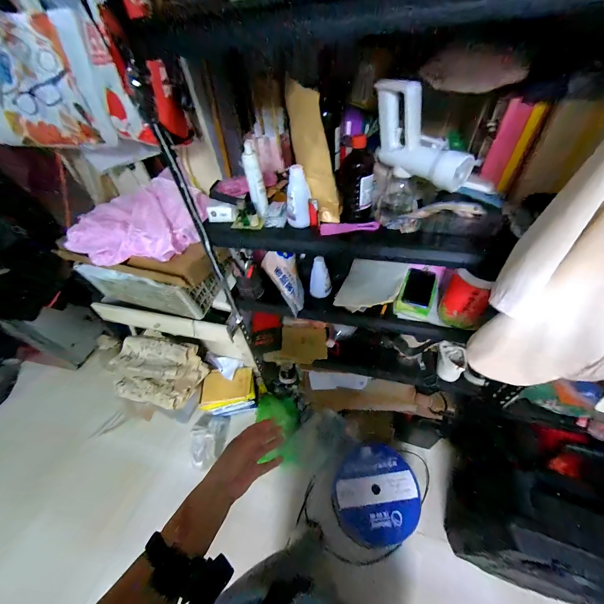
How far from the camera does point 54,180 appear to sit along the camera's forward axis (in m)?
0.91

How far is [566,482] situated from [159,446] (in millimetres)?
1573

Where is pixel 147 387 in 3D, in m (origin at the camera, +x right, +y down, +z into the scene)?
(-0.665, 0.370, 1.139)

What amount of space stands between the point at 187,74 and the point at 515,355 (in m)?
0.92

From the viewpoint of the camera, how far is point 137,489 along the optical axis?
1140mm

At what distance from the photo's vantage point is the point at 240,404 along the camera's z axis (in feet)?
4.44

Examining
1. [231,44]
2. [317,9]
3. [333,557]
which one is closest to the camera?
[317,9]

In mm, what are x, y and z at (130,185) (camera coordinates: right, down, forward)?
(-672, -457, 1037)

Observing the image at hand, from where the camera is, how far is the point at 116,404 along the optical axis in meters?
1.45

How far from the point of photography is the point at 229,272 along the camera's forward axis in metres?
0.88

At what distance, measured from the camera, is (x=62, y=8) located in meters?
0.70

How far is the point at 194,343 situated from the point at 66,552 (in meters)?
0.87

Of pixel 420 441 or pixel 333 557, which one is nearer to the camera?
pixel 333 557

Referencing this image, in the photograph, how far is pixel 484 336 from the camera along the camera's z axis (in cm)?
50.5

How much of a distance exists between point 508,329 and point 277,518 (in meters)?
1.13

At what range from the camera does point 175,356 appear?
1.25 meters

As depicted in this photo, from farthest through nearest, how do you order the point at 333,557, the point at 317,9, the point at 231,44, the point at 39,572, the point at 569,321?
the point at 39,572
the point at 333,557
the point at 231,44
the point at 317,9
the point at 569,321

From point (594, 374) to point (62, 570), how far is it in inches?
67.45

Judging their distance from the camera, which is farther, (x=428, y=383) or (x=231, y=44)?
(x=428, y=383)

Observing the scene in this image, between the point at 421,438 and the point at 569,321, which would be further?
the point at 421,438

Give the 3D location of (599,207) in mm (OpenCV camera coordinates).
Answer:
(353, -112, 313)

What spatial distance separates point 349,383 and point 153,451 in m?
0.94

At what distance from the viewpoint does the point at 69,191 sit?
1.01 meters
